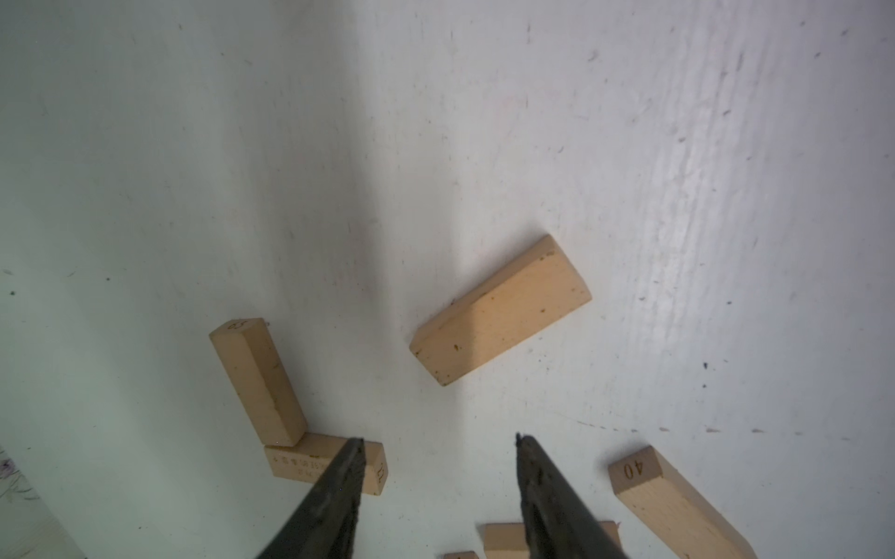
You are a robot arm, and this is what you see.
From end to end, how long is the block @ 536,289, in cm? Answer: about 7.3cm
